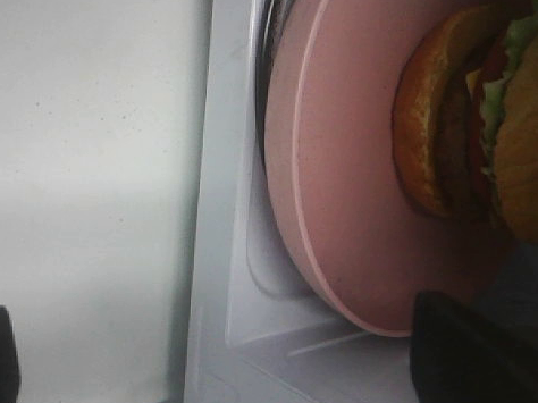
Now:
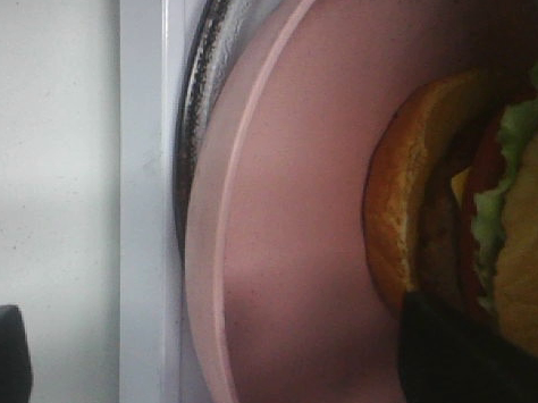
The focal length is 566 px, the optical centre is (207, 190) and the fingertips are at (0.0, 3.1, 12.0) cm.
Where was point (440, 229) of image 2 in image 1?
[454, 118]
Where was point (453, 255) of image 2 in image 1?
[463, 138]
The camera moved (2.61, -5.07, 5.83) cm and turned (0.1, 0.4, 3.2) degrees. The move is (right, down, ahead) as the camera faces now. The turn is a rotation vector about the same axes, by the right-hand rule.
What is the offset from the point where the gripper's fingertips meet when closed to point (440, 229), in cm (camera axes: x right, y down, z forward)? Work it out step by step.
Match in image 1: (454, 118)
Lens distortion: small
Corrected for the turn = (454, 118) rotated by (-0.1, -0.4, -3.2) degrees = (445, 106)
Shift in y = 106 - 229 = -123 px
Pixels from centre = 106 - 190 = -84 px
Depth = (focal length * move down - pixels from centre * move ahead) / shift = (566 * (-5.07) - (-84) * 5.83) / (-123) = (-2869.62 - (-489.72)) / (-123) = -2379.9 / (-123) = 19.3 cm
Right of the camera = (x - centre x) * depth / focal length = (440 - 207) * 19.3 / 566 = 7.9 cm
Down from the camera = (y - centre y) * depth / focal length = (229 - 190) * 19.3 / 566 = 1.3 cm
From the fingertips = (right, down, depth) - fingertips = (7.9, 1.3, 19.3) - (0.0, 3.1, 12.0) = (7.9, -1.8, 7.3) cm
Between the fingers? no
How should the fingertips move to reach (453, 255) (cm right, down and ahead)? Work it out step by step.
Match in image 1: (463, 138)
Lens distortion: small
Corrected for the turn = (463, 138) rotated by (-0.1, -0.4, -3.2) degrees = (455, 125)
Shift in y = 125 - 255 = -130 px
Pixels from centre = 125 - 190 = -65 px
Depth = (focal length * move down - pixels from centre * move ahead) / shift = (566 * (-5.07) - (-65) * 5.83) / (-130) = (-2869.62 - (-378.95)) / (-130) = -2490.67 / (-130) = 19.2 cm
Right of the camera = (x - centre x) * depth / focal length = (453 - 207) * 19.2 / 566 = 8.3 cm
Down from the camera = (y - centre y) * depth / focal length = (255 - 190) * 19.2 / 566 = 2.2 cm
From the fingertips = (right, down, depth) - fingertips = (8.3, 2.2, 19.2) - (0.0, 3.1, 12.0) = (8.3, -0.9, 7.2) cm
Between the fingers? no
